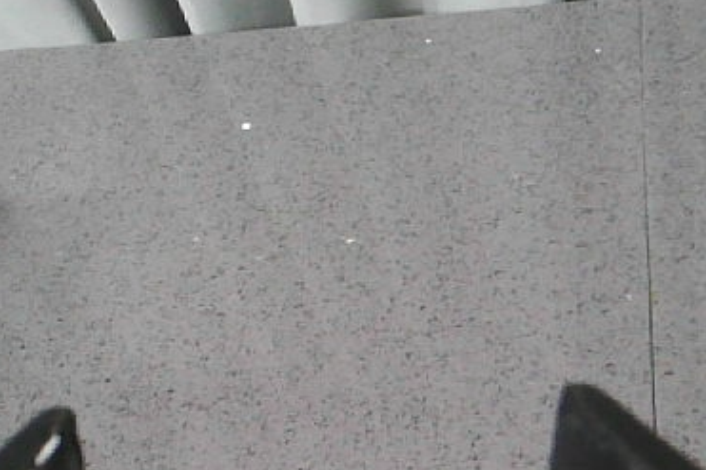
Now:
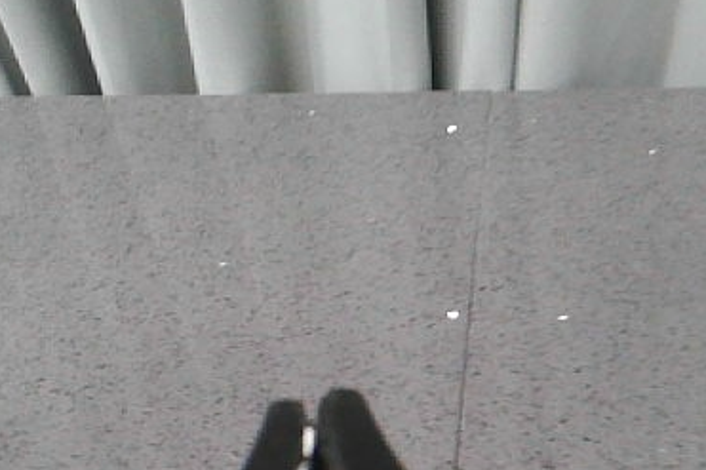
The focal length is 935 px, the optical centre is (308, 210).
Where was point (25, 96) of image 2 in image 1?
[109, 41]
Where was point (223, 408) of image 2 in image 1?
[374, 422]
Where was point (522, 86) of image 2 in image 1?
out of view
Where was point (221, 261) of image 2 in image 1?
[348, 237]
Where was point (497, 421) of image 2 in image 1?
[700, 433]
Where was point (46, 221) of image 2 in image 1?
[150, 196]
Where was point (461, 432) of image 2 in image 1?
hidden
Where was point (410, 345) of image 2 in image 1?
[581, 337]
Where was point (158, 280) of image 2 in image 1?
[282, 264]
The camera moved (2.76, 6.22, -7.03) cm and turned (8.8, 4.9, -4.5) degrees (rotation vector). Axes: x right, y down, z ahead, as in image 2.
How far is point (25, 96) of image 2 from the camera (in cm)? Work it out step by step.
In image 1: (109, 41)
Lens distortion: small
Without the rotation = (109, 41) rotated by (-8.8, -4.9, 4.5) degrees = (36, 166)
Disparity in y = 166 - 96 = 70 px
Pixels from centre = 166 - 210 = -44 px
Depth = (focal length * move down - pixels from centre * move ahead) / disparity = (935 * 6.22 - (-44) * (-7.03)) / 70 = (5815.7 - 309.32) / 70 = 5506.38 / 70 = 78.7 cm
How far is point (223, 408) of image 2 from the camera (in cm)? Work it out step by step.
In image 1: (374, 422)
Lens distortion: small
Without the rotation = (374, 422) rotated by (-8.8, -4.9, 4.5) degrees = (272, 581)
Disparity in y = 581 - 408 = 173 px
Pixels from centre = 581 - 210 = 371 px
Depth = (focal length * move down - pixels from centre * move ahead) / disparity = (935 * 6.22 - 371 * (-7.03)) / 173 = (5815.7 - (-2608.13)) / 173 = 8423.83 / 173 = 48.7 cm
